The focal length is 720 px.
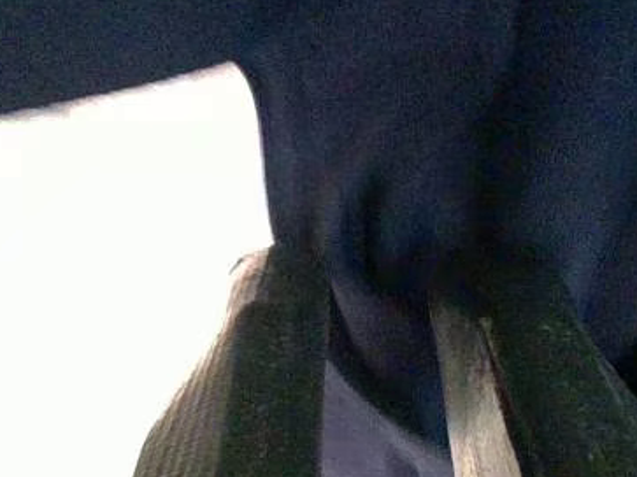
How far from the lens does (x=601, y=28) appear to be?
0.076 metres

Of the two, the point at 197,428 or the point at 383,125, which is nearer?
the point at 197,428

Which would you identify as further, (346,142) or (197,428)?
(346,142)

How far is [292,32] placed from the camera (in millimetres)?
88

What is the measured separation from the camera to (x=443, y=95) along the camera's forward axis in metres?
0.085

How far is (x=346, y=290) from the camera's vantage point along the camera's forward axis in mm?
100

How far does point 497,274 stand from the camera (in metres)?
0.076

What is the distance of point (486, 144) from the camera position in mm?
86

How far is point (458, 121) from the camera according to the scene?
0.086 metres

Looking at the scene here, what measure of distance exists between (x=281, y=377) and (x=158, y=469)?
0.013 meters

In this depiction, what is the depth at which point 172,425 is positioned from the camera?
61mm

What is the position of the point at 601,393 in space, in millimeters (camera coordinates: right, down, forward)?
(25, 14, 62)

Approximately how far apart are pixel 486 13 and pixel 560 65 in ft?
0.033

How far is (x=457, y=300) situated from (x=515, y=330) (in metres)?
0.010

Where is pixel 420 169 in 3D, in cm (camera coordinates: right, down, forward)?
(1.3, -0.9, 9.0)

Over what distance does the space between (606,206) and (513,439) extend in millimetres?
40

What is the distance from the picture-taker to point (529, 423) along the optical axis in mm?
61

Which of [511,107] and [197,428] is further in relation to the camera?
[511,107]

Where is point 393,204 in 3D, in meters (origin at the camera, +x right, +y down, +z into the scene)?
(0.010, -0.004, 0.094)

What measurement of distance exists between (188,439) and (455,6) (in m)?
0.054
